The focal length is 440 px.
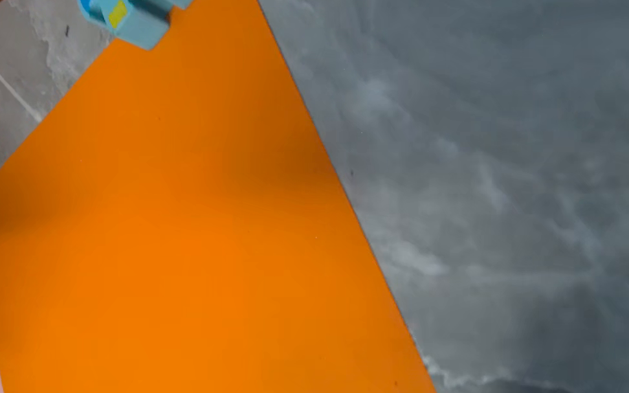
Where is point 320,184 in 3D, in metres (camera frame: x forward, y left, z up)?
(0.136, -0.001, 0.004)

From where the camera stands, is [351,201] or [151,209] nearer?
[351,201]

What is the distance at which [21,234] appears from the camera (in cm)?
20.9

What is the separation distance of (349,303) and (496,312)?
1.54 inches

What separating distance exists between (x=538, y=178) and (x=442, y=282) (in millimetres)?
34

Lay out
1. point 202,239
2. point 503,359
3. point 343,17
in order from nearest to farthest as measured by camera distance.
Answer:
point 503,359 → point 343,17 → point 202,239

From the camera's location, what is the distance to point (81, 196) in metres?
0.188

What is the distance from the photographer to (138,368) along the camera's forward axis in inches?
6.66

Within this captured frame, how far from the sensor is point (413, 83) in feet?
0.413

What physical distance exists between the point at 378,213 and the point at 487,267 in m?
0.031

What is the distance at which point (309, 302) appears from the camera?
13.7 cm

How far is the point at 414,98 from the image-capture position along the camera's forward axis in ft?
0.412

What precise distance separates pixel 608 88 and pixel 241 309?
11.7 cm

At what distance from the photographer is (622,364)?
0.341 feet

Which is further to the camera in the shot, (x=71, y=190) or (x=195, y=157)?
(x=71, y=190)

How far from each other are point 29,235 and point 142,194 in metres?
0.084

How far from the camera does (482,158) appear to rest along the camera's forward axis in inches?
4.62

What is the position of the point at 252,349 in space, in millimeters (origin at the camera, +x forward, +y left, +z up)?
(146, 22, -48)

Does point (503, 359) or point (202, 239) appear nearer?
point (503, 359)

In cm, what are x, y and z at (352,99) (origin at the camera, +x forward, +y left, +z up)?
(13.4, -1.1, 2.7)

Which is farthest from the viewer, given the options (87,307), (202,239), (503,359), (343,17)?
(87,307)

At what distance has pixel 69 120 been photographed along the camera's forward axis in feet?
0.635

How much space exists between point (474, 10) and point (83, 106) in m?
0.163
